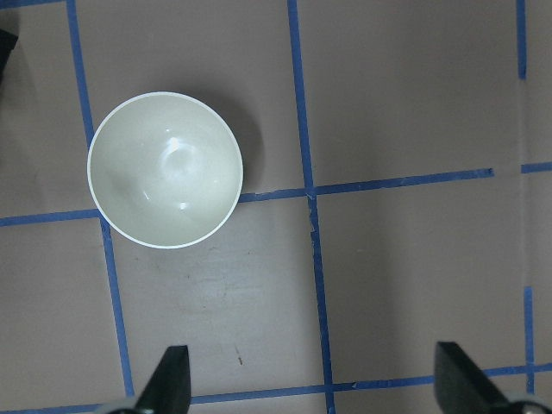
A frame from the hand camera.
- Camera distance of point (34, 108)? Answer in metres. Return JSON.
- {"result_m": 0.450}
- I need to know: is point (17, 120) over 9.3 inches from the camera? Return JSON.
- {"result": true}
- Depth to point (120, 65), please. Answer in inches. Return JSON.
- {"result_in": 17.4}
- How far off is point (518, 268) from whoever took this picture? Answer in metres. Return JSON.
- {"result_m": 0.461}
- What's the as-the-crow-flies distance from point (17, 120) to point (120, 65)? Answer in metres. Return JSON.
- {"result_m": 0.134}
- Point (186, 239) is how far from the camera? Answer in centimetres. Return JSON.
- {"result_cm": 42.1}
